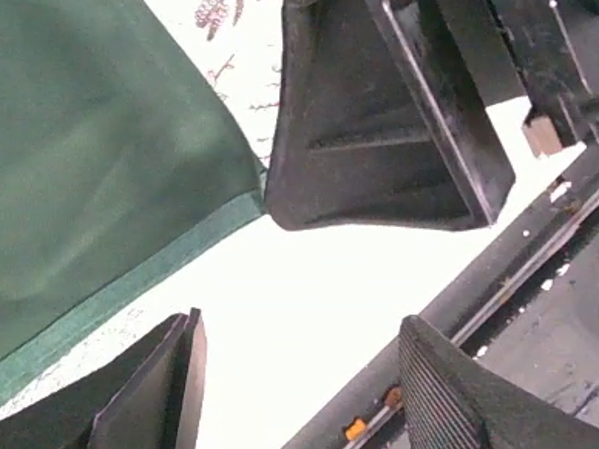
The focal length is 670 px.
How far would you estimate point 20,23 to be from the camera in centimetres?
21.7

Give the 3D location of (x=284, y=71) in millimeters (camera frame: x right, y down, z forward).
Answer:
(-3, -37, 160)

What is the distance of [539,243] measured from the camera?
29.6 centimetres

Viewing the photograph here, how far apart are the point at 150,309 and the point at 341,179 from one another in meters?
0.106

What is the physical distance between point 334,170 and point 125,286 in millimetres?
105

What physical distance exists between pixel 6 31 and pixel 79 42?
0.074 ft

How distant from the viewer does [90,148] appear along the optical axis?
228 mm

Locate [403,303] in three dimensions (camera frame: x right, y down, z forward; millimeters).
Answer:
(43, 33, 274)

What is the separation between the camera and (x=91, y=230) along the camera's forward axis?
0.234 m

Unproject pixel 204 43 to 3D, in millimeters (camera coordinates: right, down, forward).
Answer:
(-33, -63, 234)

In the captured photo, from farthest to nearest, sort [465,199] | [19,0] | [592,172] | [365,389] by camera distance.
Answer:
[592,172] → [365,389] → [19,0] → [465,199]

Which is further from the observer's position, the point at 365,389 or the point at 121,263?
the point at 365,389

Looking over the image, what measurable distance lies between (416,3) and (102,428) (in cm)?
9.3

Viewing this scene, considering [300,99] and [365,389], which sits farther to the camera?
[365,389]

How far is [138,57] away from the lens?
0.229 meters

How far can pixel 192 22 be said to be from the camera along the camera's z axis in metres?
0.231

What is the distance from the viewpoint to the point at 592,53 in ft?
0.434

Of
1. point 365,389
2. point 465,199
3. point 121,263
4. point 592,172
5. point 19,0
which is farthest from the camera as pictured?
point 592,172

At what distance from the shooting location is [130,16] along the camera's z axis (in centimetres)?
22.6

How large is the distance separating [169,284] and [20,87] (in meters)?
0.084

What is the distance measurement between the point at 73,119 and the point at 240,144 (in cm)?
5.8

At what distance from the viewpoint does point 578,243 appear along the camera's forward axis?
29.3cm

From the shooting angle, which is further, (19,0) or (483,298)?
(483,298)
